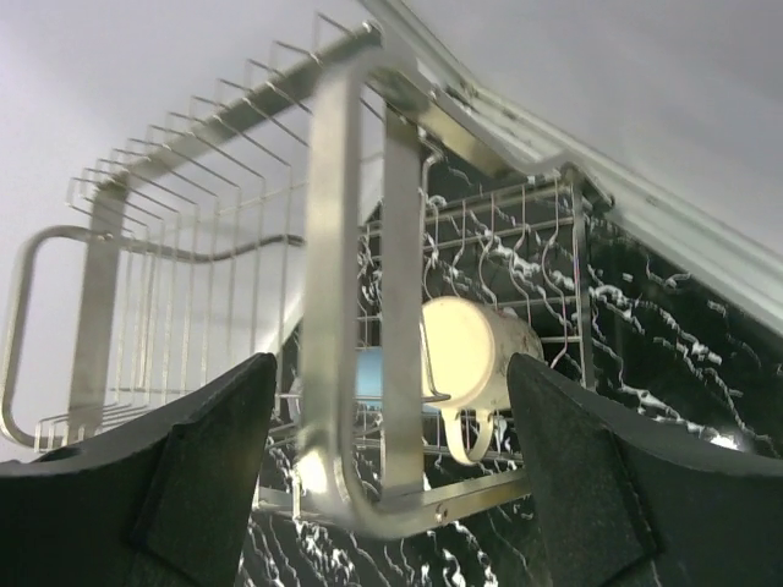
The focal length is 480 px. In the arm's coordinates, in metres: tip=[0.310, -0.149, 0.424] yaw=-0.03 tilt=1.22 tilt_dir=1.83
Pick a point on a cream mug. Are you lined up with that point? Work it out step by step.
Cream mug: pixel (471, 339)
Where the gripper would land if lowered vertically: (653, 398)
Gap right in the picture ≈ -0.108 m
Gap up in the picture ≈ 0.050 m
Picture right, in the arm's axes = (cos(yaw), sin(yaw)) = (cos(-0.03), sin(-0.03)) = (1.000, -0.030)
Picture up, in the arm's axes = (-sin(yaw), cos(yaw)) = (0.030, 1.000)
Move = gap right · picture right + gap up · picture up = -0.108 · (1.000, -0.030) + 0.050 · (0.030, 1.000) = (-0.106, 0.053) m
Target = tip + move = (0.310, -0.149) + (-0.106, 0.053) = (0.204, -0.096) m
Distance to move = √((-0.106)² + 0.053²) = 0.119 m
Lined up (within 0.02 m)? 0.119 ≥ 0.02, so no
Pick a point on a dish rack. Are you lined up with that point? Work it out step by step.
Dish rack: pixel (340, 129)
Where the gripper would land if lowered vertically: (653, 398)
Gap right in the picture ≈ -0.017 m
Gap up in the picture ≈ 0.085 m
Picture right, in the arm's axes = (cos(yaw), sin(yaw)) = (cos(-0.03), sin(-0.03)) = (1.000, -0.030)
Picture up, in the arm's axes = (-sin(yaw), cos(yaw)) = (0.030, 1.000)
Move = gap right · picture right + gap up · picture up = -0.017 · (1.000, -0.030) + 0.085 · (0.030, 1.000) = (-0.014, 0.086) m
Target = tip + move = (0.310, -0.149) + (-0.014, 0.086) = (0.296, -0.063) m
Distance to move = √((-0.014)² + 0.086²) = 0.087 m
Lined up (within 0.02 m)? 0.087 ≥ 0.02, so no
